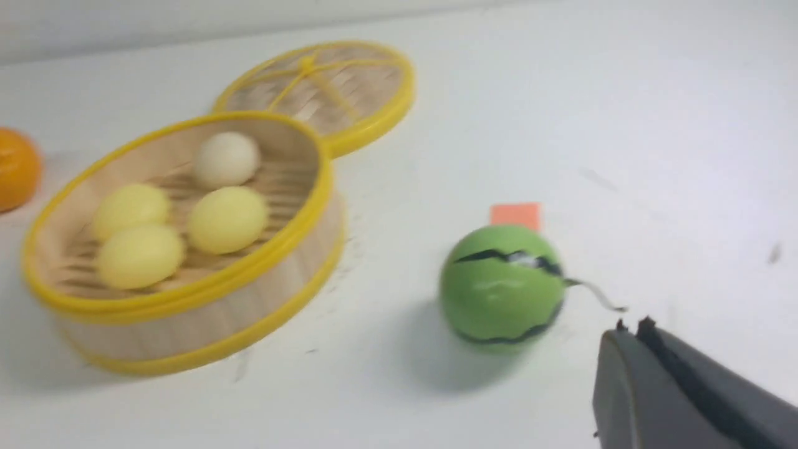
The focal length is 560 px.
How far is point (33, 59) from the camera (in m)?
0.83
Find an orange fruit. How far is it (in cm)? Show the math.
Location: (20, 161)
Edges: (21, 133), (21, 205)
Apparent span = 205 - 133 = 72 px
Physical span ≈ 6.8 cm
Distance from the camera = focal length · physical span / apparent span = 560 · 6.8 / 72 = 52.9 cm
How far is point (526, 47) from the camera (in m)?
0.65
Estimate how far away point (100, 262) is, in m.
0.39
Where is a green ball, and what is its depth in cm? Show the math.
Location: (502, 281)
Edges: (440, 282), (564, 287)
Apparent span = √((564 - 440)² + (287 - 282)²) = 124 px
Physical span ≈ 6.9 cm
Distance from the camera = focal length · physical span / apparent span = 560 · 6.9 / 124 = 31.2 cm
